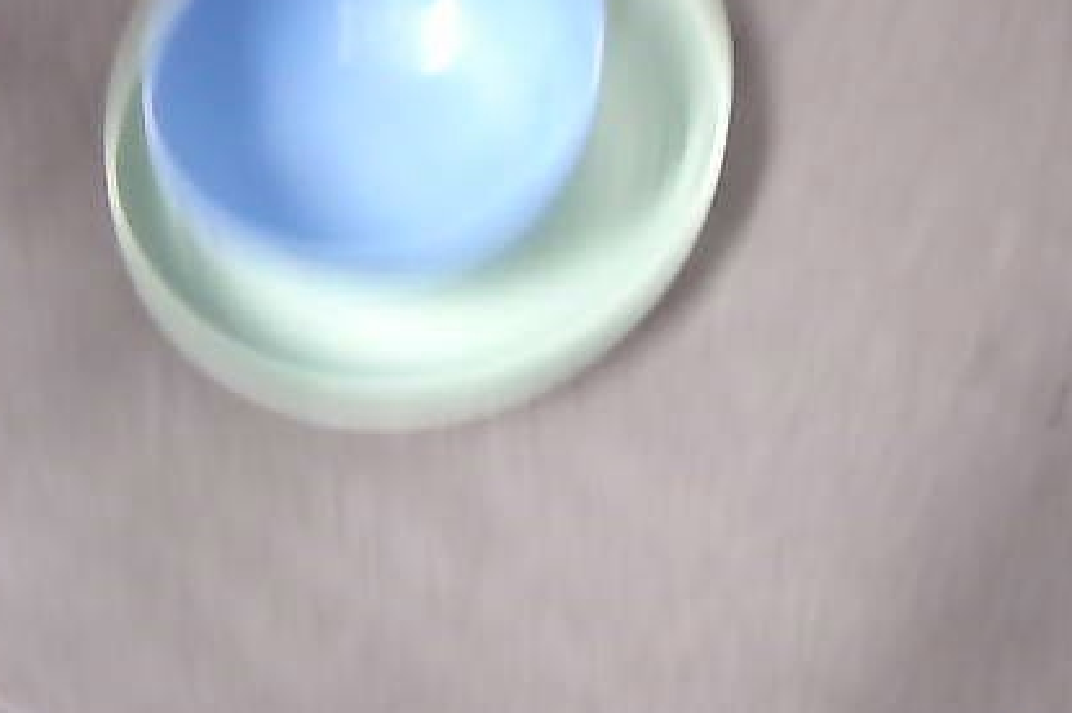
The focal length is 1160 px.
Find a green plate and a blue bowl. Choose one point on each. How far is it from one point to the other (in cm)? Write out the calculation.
Green plate: pixel (329, 347), depth ≈ 36.8 cm
Blue bowl: pixel (375, 45), depth ≈ 38.5 cm
Difference in the image plane ≈ 10.2 cm
Depth difference = 38.5 - 36.8 = 1.7 cm
Straight-line distance = √(difference in the image plane² + depth difference²) = √(10.2² + 1.7²) = 10.3 cm
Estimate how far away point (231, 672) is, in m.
0.36
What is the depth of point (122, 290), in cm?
39.5
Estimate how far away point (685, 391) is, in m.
0.36
